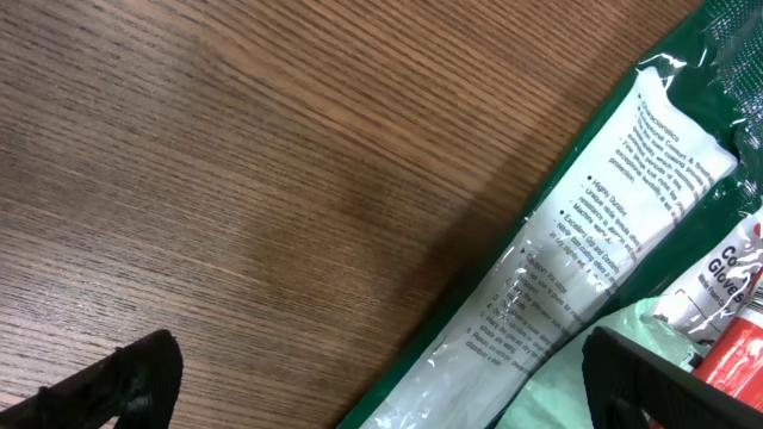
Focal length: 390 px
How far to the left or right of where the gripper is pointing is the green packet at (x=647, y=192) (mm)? 94 mm right
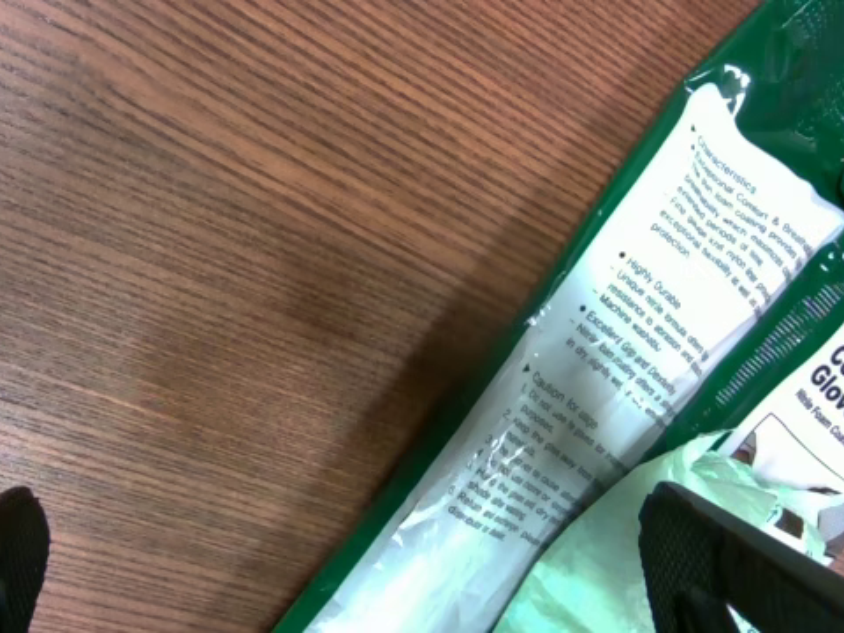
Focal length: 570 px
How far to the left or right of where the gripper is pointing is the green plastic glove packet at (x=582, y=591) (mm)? 63 mm right
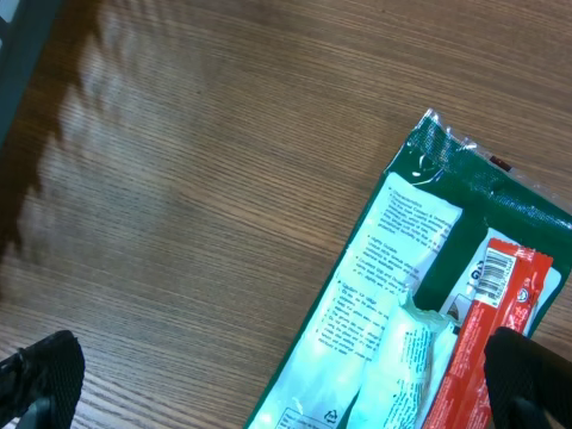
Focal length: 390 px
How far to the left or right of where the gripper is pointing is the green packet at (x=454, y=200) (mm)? 107 mm right
